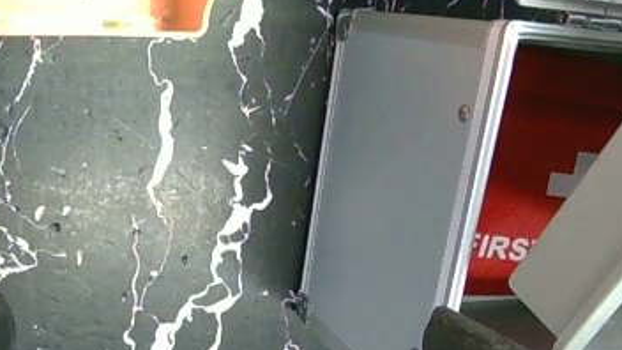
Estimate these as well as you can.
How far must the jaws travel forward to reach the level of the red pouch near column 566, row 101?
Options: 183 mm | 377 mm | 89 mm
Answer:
183 mm
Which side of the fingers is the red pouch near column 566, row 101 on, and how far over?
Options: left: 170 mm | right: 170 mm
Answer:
right: 170 mm
